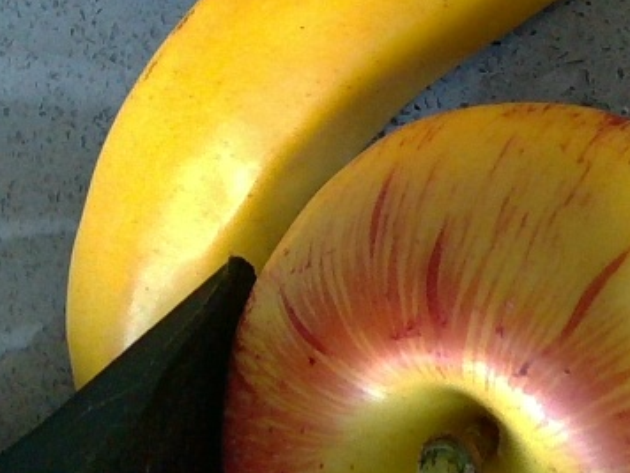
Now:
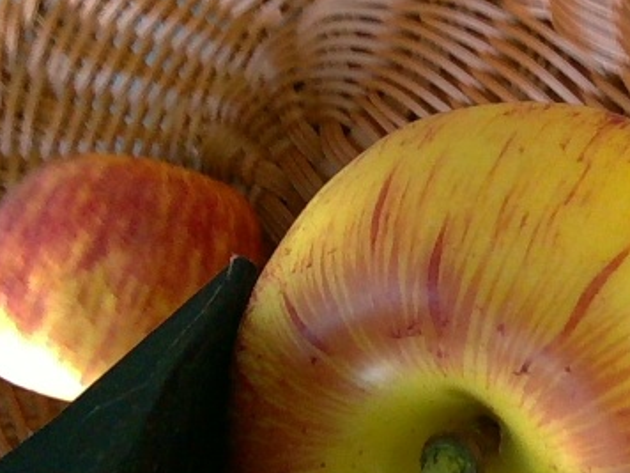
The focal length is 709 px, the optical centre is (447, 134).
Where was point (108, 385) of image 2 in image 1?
on the gripper
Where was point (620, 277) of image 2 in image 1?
moved
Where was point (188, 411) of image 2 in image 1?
on the gripper
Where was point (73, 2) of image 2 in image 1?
out of view
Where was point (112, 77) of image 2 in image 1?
out of view
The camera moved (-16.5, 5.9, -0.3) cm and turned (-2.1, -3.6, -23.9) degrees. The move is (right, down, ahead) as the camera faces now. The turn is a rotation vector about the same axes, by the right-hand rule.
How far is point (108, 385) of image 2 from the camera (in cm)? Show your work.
Match in image 1: it moves with the camera, so can't triangulate
Depth by eye ~ 7.1 cm
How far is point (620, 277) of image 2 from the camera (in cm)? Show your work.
Match in image 1: it moved, so can't triangulate
Depth by eye ~ 6.6 cm
